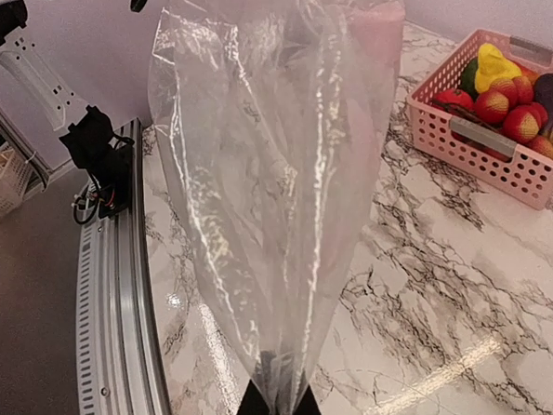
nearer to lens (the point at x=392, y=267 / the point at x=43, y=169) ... the point at x=392, y=267
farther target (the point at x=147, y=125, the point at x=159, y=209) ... the point at x=147, y=125
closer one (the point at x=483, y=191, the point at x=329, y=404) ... the point at x=329, y=404
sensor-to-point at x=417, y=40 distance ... 23 inches
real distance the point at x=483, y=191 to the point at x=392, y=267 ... 6 inches
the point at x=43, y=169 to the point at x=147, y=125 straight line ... 13 inches
